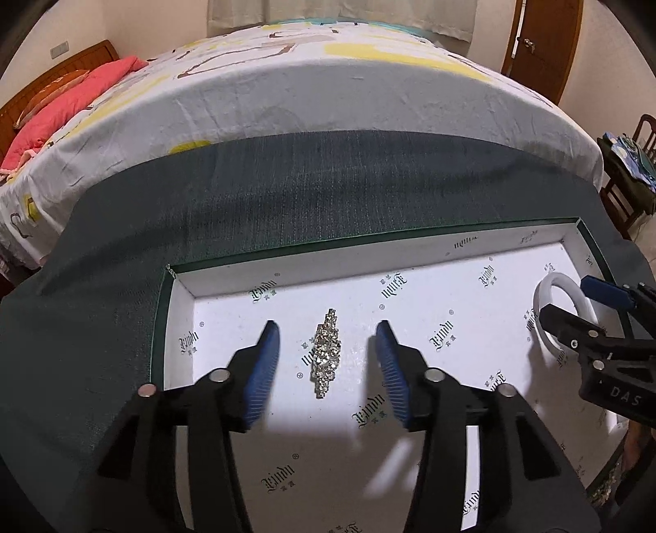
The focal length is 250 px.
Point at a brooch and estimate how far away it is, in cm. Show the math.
Pixel: (326, 352)
Opposite edges: (314, 352), (339, 355)
Size in pixels = √((339 - 314)² + (355 - 352)²) = 25 px
Physical size ≈ 1.3 cm
Distance = focal length · physical size / size in pixels = 250 · 1.3 / 25 = 13.0 cm
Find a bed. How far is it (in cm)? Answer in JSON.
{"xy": [328, 74], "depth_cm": 24.0}
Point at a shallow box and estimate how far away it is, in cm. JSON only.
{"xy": [430, 252], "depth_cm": 14.4}
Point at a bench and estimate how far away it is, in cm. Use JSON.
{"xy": [287, 184], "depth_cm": 21.6}
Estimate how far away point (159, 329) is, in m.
0.102
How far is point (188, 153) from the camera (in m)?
0.261
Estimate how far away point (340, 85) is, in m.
0.249
